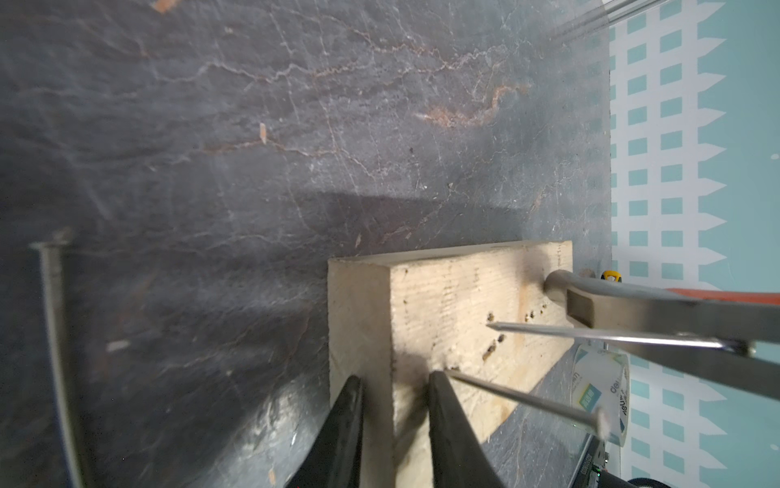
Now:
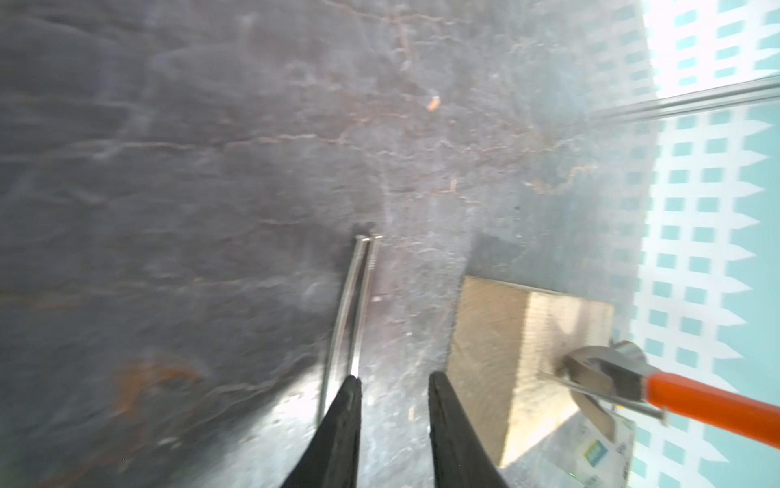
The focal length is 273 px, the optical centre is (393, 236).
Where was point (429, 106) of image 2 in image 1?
[155, 4]
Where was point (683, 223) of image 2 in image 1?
[649, 134]
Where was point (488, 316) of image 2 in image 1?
[354, 313]
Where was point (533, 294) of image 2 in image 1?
[399, 269]
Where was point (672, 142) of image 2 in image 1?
[625, 49]
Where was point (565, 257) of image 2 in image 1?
[508, 199]
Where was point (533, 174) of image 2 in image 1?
[429, 102]
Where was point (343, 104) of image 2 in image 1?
out of view
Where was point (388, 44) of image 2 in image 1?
out of view
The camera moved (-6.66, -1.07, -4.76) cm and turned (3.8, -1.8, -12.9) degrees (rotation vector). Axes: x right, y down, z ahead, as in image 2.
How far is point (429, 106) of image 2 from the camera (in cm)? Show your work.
In image 1: (155, 4)
Lens distortion: small, but non-square pixels can throw off triangulation
Estimated depth ≈ 13.0 cm
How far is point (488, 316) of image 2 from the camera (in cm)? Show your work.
In image 1: (354, 313)
Lens distortion: small
Without the rotation = (354, 313) rotated by (-3.8, 1.8, 12.9) degrees = (343, 322)
Parallax in x = 343 - 488 = -145 px
Pixels from centre = 343 - 393 = -50 px
Depth = (focal length × move right - pixels from centre × move ahead) / parallax = (273 × (-6.66) - (-50) × (-4.76)) / (-145) = (-1818.18 - 238) / (-145) = -2056.18 / (-145) = 14.2 cm
